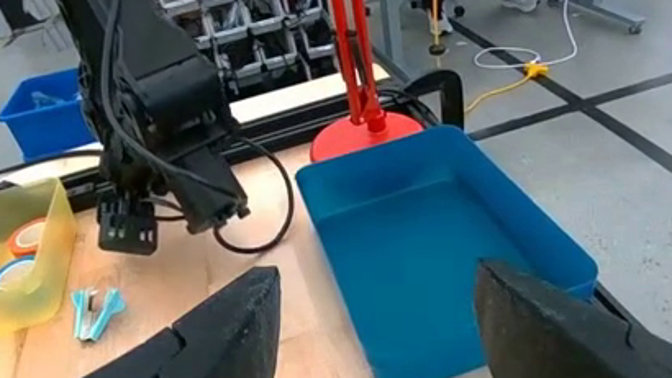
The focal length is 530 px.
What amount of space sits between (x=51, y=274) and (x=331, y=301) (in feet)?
0.971

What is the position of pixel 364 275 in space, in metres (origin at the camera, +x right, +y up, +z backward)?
(0.027, -0.084, -0.517)

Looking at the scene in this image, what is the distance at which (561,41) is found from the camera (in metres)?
2.808

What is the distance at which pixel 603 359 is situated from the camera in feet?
0.215

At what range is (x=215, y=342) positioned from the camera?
0.227 ft

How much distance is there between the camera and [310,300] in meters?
0.503

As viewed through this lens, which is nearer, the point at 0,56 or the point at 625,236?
the point at 625,236

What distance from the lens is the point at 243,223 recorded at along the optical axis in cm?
61.4

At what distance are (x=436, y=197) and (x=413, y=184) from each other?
0.031m

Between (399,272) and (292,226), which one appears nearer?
(399,272)

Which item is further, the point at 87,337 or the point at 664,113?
the point at 664,113

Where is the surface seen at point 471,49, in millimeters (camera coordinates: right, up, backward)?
(738, 761, -2921)

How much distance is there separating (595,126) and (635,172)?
0.326 metres

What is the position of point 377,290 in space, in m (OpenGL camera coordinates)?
(0.039, -0.095, -0.499)

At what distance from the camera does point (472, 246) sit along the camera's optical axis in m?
0.526

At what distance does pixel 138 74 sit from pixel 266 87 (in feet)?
7.084

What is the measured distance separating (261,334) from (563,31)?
3.220 metres

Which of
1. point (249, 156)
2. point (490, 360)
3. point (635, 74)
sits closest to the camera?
point (490, 360)

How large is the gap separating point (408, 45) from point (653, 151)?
4.980ft

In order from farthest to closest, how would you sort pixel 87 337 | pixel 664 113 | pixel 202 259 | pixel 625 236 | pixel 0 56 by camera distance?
1. pixel 0 56
2. pixel 664 113
3. pixel 625 236
4. pixel 202 259
5. pixel 87 337

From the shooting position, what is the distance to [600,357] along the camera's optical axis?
66 millimetres

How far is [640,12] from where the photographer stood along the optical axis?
2.940 meters

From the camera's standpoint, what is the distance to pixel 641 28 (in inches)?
109.20
